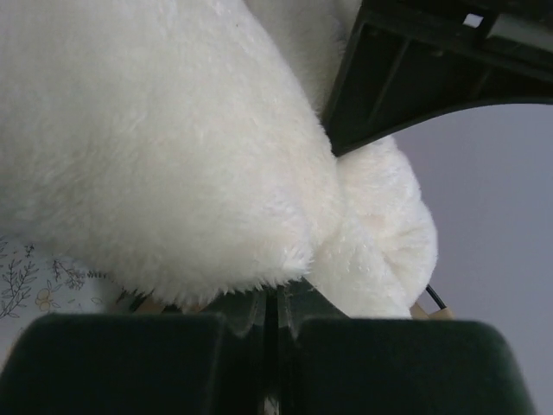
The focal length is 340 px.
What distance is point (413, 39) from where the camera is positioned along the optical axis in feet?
0.48

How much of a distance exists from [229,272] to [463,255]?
0.57m

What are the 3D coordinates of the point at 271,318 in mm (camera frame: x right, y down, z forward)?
(-1, 26, 84)

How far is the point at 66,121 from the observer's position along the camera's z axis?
9.1 cm

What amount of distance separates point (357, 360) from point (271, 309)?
0.179ft

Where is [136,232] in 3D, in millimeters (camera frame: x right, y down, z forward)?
(-39, 6, 94)

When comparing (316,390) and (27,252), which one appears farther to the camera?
(27,252)

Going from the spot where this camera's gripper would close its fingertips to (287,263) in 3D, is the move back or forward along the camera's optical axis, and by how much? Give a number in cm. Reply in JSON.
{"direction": "back", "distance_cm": 5.0}

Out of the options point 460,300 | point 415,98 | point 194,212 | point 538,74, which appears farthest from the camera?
point 460,300

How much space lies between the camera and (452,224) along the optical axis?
56.3 centimetres

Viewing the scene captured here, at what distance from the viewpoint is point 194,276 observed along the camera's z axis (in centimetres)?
9.4

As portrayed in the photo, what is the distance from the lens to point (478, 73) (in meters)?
0.15

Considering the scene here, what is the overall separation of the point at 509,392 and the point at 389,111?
16.3 centimetres

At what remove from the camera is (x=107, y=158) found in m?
0.09

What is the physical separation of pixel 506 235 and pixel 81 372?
0.63 m

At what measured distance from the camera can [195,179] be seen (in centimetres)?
9.5

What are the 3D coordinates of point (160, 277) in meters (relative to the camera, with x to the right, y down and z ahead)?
(-0.033, 0.019, 0.095)

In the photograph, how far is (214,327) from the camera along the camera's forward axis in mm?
35

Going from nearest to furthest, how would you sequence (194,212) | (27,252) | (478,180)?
(194,212) < (27,252) < (478,180)

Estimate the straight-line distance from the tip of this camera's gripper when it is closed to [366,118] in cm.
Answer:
9.0

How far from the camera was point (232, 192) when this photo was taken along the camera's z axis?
9.8 centimetres

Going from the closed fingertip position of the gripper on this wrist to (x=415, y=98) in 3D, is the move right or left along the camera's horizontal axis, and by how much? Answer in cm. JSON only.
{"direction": "right", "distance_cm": 6.9}

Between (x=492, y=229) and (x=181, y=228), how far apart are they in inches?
22.76

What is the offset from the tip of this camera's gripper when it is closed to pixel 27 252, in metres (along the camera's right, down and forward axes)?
(-0.197, 0.013, 0.117)

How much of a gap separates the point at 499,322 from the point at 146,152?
25.65 inches

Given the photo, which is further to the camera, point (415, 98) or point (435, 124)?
point (435, 124)

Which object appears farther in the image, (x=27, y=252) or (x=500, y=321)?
(x=500, y=321)
